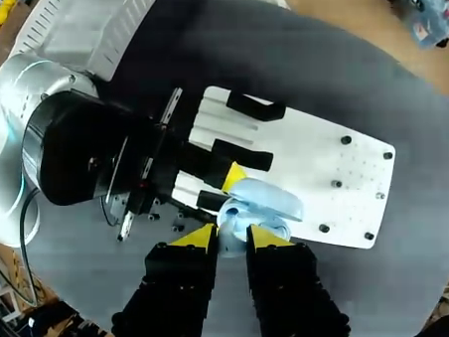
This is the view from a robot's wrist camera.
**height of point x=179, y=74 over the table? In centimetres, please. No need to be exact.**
0cm.

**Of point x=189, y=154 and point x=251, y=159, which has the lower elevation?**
Point x=251, y=159.

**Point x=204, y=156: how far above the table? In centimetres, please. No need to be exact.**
12cm.

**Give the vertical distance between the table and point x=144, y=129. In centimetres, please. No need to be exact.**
13cm.

